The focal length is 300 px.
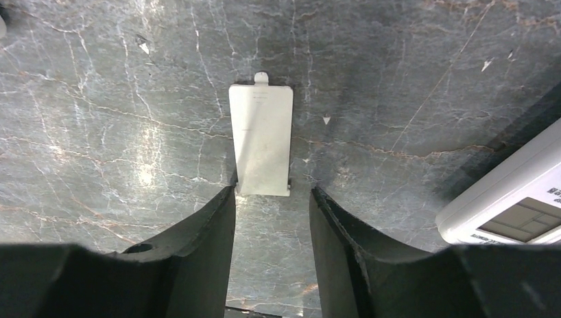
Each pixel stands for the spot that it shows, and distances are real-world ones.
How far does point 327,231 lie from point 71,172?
0.135 m

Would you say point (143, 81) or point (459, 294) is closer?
point (459, 294)

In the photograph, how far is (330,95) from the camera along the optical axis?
0.369 feet

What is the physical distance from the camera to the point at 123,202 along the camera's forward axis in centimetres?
16.5

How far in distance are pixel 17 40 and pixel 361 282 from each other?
13.4cm

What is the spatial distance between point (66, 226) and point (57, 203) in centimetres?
2.5

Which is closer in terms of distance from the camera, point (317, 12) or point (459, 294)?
point (459, 294)

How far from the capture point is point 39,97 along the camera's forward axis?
0.388 ft

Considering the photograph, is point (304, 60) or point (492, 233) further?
point (492, 233)

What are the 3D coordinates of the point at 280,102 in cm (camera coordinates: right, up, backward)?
(0.0, 2.2, -11.3)

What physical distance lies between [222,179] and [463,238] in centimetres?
11.7

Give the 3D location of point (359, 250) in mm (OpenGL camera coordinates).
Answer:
(19, -22, -72)

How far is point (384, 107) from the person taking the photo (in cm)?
11.5

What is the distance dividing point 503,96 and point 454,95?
0.018 m

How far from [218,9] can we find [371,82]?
0.058m

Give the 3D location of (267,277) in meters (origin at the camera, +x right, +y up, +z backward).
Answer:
(-0.010, -0.088, -0.221)

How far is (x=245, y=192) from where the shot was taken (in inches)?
5.98

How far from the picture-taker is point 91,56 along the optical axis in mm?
105

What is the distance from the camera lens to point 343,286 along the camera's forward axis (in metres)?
0.071

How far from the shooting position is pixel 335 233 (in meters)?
0.087

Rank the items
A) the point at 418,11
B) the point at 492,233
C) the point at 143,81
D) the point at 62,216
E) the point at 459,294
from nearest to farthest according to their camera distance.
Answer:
the point at 459,294 → the point at 418,11 → the point at 143,81 → the point at 492,233 → the point at 62,216

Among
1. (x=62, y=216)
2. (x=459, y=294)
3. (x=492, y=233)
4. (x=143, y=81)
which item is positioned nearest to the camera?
(x=459, y=294)

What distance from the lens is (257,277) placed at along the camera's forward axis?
22.1cm
